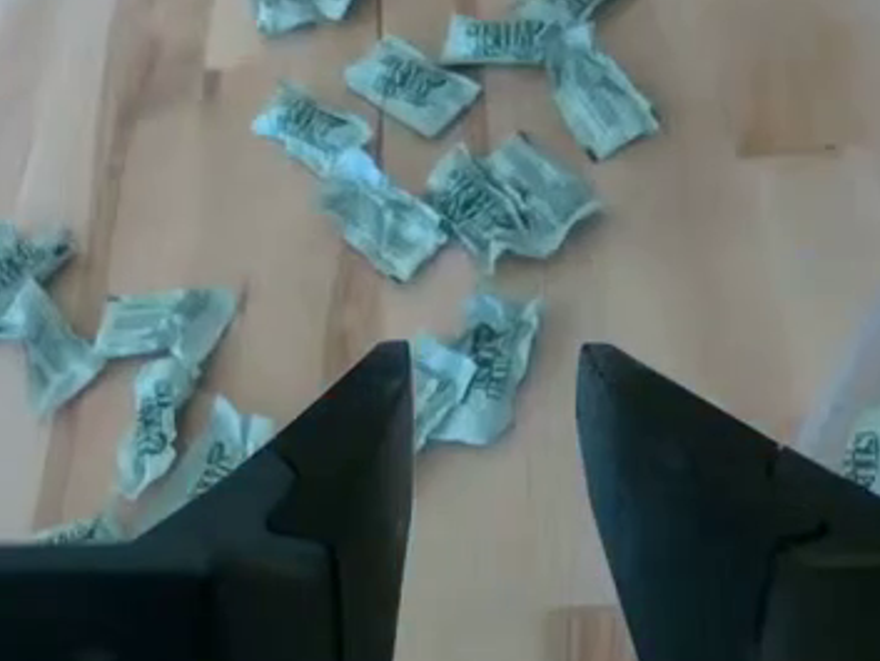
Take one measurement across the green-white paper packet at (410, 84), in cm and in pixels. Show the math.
Real size ≈ 2.8 cm
Endpoints: (393, 115), (425, 59)
Size in pixels = sqrt((425 - 393)^2 + (115 - 59)^2) = 64 px
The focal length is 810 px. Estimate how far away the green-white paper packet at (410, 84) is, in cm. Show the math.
Distance from the camera = focal length * real size / size in pixels = 810 * 2.8 / 64 = 35.4 cm
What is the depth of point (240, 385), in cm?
29.1
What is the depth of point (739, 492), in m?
0.066
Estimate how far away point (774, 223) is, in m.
0.272
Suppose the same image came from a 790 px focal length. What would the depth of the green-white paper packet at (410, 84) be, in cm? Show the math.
Distance from the camera = focal length * real size / size in pixels = 790 * 2.8 / 64 = 34.6 cm
